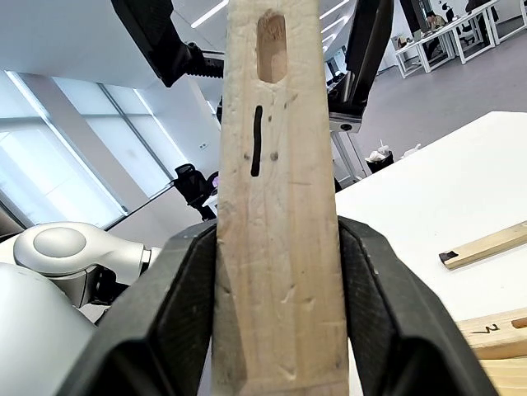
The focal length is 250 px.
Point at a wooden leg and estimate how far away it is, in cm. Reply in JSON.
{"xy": [281, 344], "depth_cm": 6.8}
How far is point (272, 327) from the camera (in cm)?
6.9
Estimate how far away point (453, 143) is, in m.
0.65
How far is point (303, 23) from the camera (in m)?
0.09
